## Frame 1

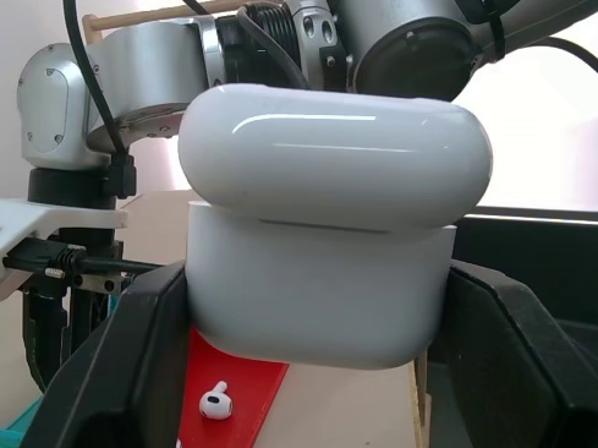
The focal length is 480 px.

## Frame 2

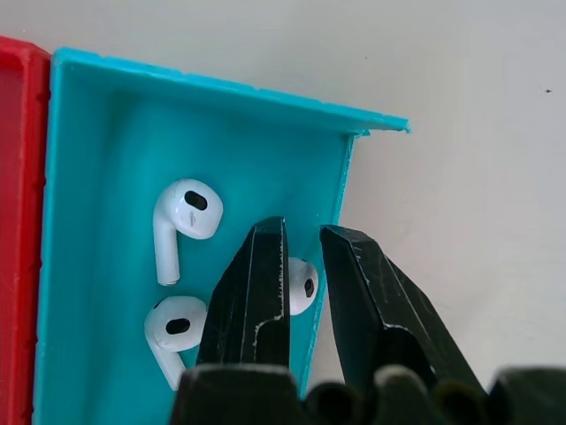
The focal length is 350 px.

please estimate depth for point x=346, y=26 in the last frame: The distance between the lens and point x=346, y=26 in the last frame is 10.2 centimeters.
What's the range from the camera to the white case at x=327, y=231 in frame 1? The estimated depth of the white case at x=327, y=231 in frame 1 from the camera is 8.5 centimeters.
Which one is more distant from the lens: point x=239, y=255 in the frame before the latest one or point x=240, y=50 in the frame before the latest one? Between point x=239, y=255 in the frame before the latest one and point x=240, y=50 in the frame before the latest one, the greater distance from the camera belongs to point x=240, y=50 in the frame before the latest one.
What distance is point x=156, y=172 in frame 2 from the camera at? Judging by eye, point x=156, y=172 in frame 2 is 9.7 centimeters from the camera.
